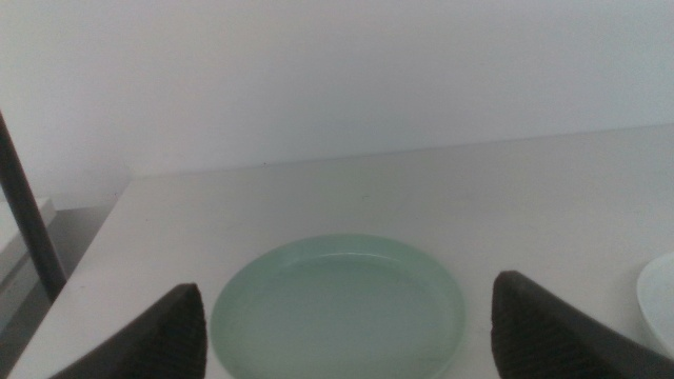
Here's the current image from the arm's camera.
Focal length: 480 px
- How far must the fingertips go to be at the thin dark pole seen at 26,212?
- 394 mm
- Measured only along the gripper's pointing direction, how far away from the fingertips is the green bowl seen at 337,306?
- 216 mm
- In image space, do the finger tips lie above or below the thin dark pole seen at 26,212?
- below
